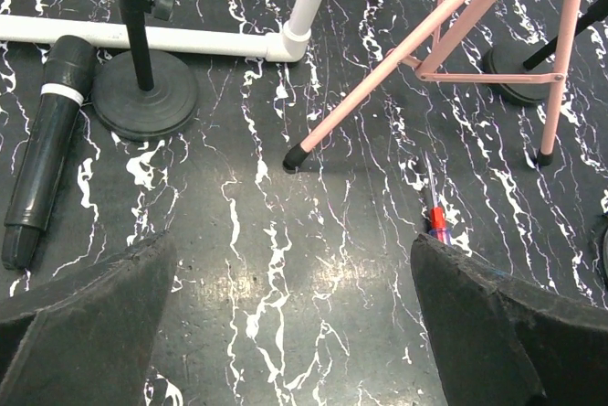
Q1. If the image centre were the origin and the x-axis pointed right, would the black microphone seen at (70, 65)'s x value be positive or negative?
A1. negative

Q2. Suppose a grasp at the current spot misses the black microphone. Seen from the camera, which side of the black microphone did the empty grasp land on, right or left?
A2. right

